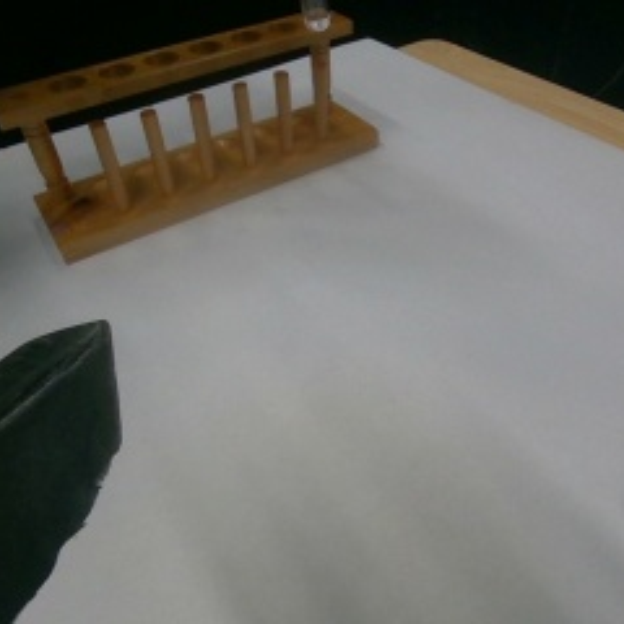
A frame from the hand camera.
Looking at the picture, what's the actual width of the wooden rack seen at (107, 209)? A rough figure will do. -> 10 centimetres
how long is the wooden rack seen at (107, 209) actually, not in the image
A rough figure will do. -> 20 centimetres
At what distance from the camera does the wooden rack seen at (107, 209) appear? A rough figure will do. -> 36 centimetres
